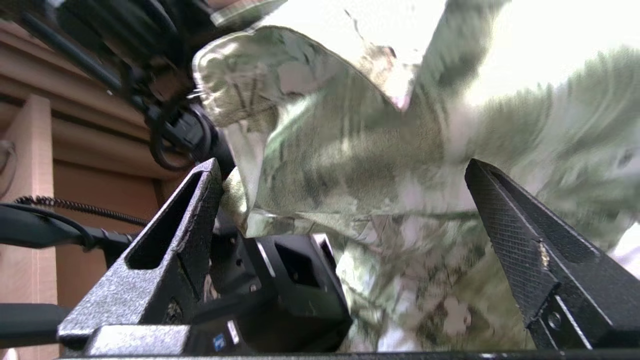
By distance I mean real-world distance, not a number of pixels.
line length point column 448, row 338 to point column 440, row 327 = 1.6 centimeters.
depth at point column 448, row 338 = 42.2 centimeters.
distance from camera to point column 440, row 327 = 42.8 centimeters.
